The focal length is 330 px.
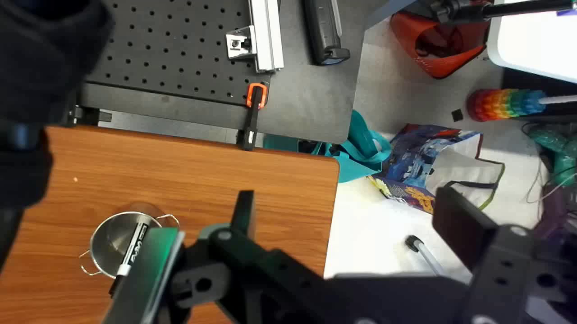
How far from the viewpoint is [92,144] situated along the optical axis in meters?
0.475

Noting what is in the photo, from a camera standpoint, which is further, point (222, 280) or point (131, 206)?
point (131, 206)

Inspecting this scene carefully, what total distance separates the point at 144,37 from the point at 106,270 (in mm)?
328

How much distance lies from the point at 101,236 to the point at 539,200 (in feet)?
6.053

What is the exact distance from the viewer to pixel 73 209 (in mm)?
481

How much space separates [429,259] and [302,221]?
3.418 feet

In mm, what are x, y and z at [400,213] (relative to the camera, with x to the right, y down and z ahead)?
(479, 217, 1417)

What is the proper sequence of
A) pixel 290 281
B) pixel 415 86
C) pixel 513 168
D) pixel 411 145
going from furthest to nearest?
pixel 513 168, pixel 415 86, pixel 411 145, pixel 290 281

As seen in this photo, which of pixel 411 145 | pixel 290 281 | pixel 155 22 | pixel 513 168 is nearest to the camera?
pixel 290 281

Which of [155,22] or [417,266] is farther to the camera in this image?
[417,266]

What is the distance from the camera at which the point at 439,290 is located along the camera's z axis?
0.280ft

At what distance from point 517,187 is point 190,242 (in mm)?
1601

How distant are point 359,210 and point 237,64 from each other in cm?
100.3

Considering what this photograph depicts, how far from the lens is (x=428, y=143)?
1.094m

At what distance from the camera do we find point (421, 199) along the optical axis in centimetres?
109.7

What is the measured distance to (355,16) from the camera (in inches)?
21.53

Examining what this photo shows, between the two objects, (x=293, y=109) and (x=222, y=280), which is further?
(x=293, y=109)

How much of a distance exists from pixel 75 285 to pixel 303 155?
39.6 centimetres

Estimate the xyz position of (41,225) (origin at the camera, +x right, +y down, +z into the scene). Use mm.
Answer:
(-355, 89, 474)

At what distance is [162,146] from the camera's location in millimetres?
495

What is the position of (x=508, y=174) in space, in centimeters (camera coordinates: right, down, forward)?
(101.5, 5.1, 153.1)

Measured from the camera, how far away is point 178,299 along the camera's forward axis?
0.325ft

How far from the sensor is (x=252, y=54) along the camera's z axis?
0.496 metres
